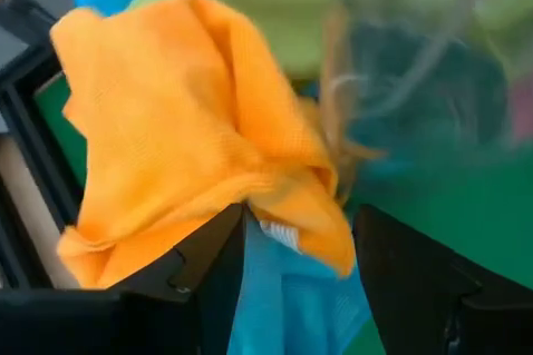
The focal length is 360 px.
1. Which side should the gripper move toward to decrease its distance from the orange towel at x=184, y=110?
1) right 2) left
2
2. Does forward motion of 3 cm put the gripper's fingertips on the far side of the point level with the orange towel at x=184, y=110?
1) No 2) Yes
1
